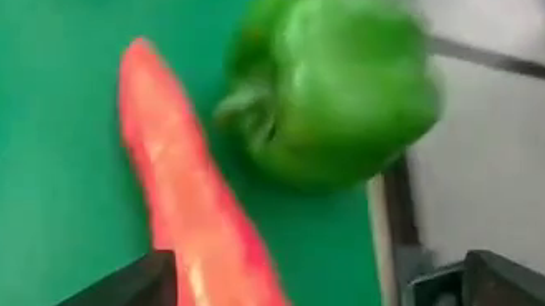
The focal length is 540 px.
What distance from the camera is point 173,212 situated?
18.0cm

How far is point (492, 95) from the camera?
5.612ft

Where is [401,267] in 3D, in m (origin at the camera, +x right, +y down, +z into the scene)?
(0.058, 0.051, 0.236)

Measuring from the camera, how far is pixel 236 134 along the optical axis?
0.705 ft

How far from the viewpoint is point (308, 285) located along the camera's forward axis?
22.0cm

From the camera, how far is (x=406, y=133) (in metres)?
0.187

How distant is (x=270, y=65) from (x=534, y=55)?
6.388 feet

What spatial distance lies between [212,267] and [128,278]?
8.4cm

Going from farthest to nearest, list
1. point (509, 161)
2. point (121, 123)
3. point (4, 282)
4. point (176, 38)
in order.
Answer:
point (509, 161), point (176, 38), point (121, 123), point (4, 282)

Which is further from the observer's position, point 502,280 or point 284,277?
point 284,277

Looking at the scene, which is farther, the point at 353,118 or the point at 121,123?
the point at 121,123

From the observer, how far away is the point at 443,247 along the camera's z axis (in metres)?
0.262

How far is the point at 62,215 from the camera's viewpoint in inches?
7.61

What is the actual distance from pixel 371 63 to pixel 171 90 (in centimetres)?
7.6

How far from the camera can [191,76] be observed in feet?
0.783

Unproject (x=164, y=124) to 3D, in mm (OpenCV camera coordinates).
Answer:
(-39, -10, 197)

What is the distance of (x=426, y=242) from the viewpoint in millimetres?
251

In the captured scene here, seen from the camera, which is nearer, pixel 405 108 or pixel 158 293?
pixel 158 293

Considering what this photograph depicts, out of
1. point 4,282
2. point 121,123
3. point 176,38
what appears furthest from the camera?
point 176,38

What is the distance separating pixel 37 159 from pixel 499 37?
1908mm

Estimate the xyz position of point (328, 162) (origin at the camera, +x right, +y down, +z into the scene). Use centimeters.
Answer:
(2.0, 0.4, 19.3)

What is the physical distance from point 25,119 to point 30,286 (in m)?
0.063

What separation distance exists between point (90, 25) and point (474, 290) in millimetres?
192
